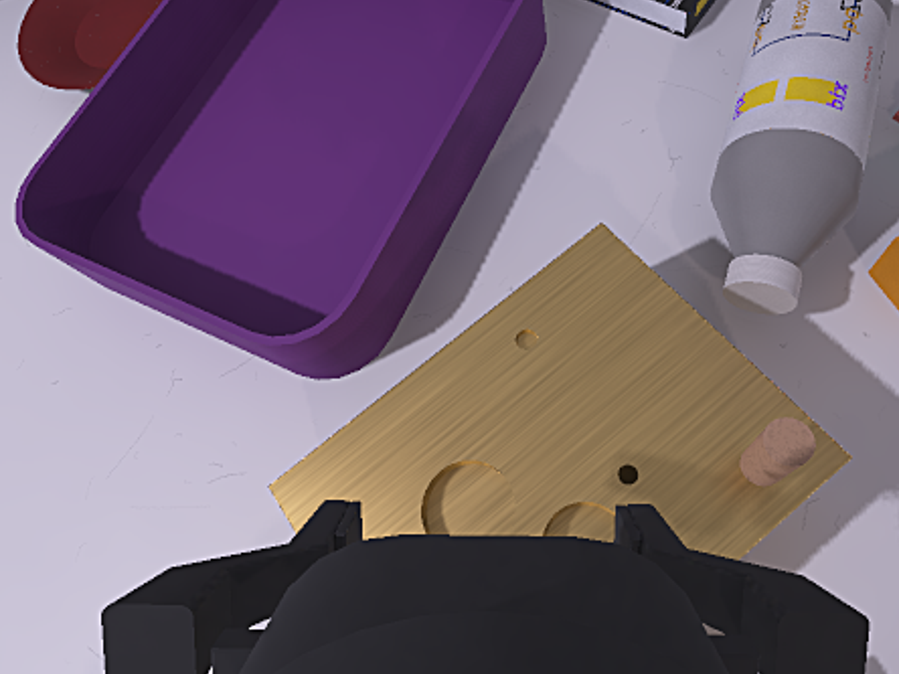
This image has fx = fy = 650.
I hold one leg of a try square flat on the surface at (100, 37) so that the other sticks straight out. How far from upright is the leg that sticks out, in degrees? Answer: 0
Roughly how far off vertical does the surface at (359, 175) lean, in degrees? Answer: 90
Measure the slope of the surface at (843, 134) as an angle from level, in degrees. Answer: 31
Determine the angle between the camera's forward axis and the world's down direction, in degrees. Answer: 25
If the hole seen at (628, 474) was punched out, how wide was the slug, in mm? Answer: 7
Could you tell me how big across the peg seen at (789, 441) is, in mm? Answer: 14
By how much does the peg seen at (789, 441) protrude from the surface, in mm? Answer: 38
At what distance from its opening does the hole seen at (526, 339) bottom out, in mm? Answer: 4
